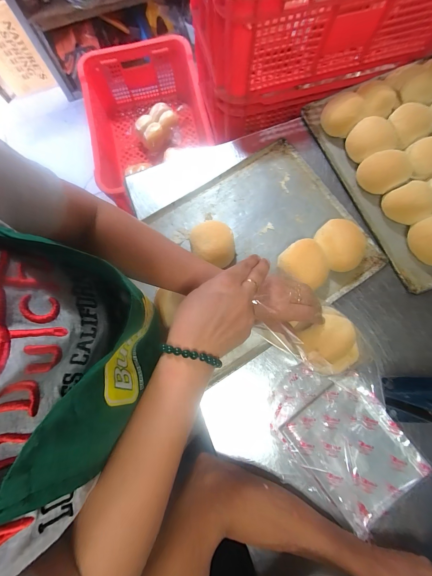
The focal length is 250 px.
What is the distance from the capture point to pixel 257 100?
0.56m

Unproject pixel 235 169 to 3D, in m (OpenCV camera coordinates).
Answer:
(0.039, -0.242, 0.512)

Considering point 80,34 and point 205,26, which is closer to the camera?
point 205,26

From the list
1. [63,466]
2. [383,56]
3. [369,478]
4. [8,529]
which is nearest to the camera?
[8,529]

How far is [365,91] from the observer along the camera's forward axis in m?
0.51

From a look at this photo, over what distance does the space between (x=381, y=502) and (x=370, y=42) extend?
877mm

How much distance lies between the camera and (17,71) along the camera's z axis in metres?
1.38

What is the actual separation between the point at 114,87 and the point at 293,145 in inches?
30.87

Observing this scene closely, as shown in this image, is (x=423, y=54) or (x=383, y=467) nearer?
(x=383, y=467)

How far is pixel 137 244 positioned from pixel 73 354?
159 mm

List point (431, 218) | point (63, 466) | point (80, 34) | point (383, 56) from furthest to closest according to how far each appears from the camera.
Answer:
point (80, 34), point (383, 56), point (431, 218), point (63, 466)

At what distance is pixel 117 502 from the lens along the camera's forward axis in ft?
0.67

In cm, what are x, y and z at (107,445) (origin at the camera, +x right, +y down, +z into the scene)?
(-9.2, 13.4, 21.4)

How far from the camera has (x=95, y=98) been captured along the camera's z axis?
0.87 meters

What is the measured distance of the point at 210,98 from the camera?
0.76 meters

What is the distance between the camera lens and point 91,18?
121.7 cm

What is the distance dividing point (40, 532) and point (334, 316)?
14.03 inches

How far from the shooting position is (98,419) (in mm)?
206

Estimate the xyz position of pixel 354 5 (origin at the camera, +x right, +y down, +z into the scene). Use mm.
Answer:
(251, -513, 457)

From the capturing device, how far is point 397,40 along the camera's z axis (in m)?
0.55

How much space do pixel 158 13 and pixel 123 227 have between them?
5.692 ft

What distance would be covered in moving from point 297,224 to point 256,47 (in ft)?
1.12
